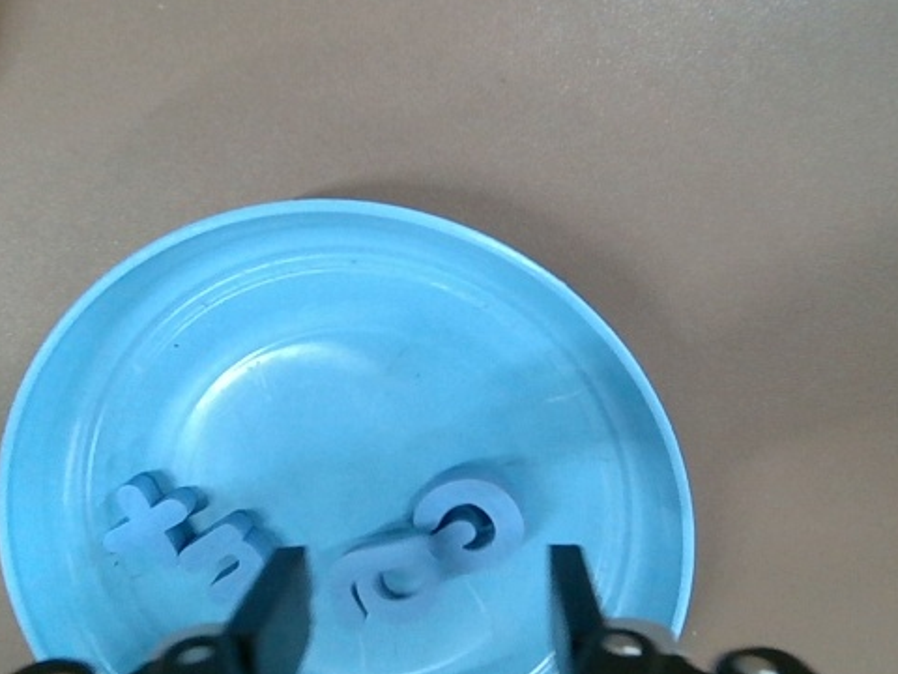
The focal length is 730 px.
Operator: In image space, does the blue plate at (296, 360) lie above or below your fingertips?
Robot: Above.
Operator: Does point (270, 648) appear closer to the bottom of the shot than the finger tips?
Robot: Yes.
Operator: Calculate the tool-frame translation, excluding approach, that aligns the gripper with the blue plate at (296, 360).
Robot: Left by 41 mm, up by 41 mm.
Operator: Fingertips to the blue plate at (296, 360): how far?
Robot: 79 mm.
